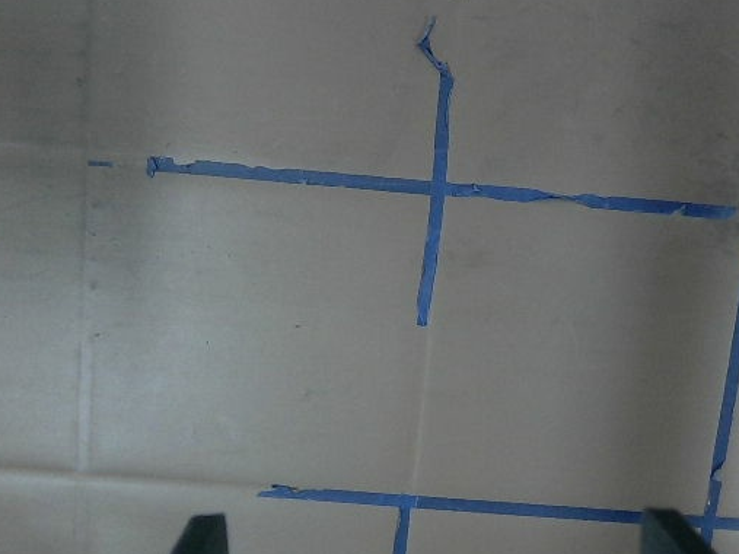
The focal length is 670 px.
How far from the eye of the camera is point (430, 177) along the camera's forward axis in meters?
0.483

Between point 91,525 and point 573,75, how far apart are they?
19.32 inches

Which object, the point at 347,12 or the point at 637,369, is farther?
the point at 637,369

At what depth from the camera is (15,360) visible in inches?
19.79

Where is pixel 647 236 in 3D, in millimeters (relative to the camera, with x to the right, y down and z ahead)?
(204, -29, 488)

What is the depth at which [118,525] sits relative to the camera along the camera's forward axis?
52.0 cm

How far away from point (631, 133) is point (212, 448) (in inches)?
15.19

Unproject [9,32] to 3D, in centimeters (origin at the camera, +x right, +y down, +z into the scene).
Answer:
(-24.9, -16.9, 47.1)

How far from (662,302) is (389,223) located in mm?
210

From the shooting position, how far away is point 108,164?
19.01 inches

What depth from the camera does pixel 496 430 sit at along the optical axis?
19.98 inches

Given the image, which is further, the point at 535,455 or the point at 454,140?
the point at 535,455

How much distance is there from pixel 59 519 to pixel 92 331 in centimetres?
15.1

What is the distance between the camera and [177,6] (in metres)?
0.468

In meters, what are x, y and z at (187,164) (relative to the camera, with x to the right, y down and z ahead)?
(-0.129, -0.080, 0.482)

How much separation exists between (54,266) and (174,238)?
8.9cm

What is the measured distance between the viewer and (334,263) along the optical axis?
49.1cm

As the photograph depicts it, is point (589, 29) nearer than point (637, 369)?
Yes

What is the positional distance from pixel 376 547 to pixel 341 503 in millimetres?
45

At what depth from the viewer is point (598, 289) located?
0.493m

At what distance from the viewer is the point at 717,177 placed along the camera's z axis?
1.581 feet
